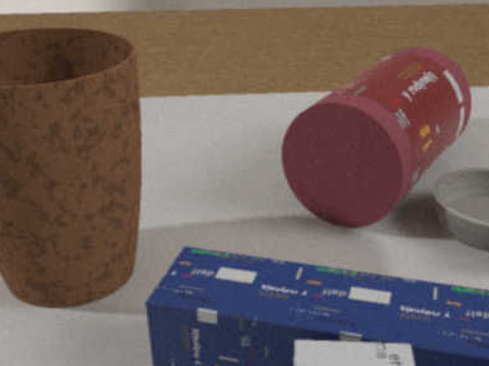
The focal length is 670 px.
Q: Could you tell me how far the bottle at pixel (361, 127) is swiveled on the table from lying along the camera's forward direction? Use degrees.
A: 33 deg
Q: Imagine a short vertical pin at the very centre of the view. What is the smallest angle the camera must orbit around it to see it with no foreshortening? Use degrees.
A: 27 deg
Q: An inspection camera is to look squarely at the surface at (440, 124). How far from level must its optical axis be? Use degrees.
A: 17 deg
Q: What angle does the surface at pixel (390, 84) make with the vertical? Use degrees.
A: 77 deg
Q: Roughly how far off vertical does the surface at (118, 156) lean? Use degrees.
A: 4 deg
